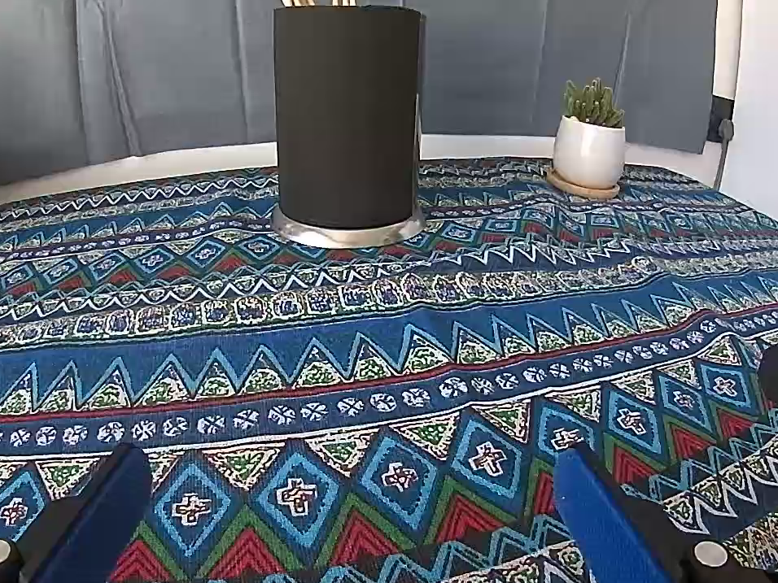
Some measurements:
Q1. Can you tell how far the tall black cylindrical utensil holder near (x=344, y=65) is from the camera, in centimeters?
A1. Looks like 29.5 cm.

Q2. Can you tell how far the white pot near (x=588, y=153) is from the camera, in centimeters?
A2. Looks like 45.2 cm.

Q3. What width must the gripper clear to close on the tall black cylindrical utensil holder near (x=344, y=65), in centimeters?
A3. That'd be about 9.6 cm.

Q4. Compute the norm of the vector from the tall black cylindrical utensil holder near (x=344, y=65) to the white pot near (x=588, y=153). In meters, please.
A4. Close to 0.292 m.

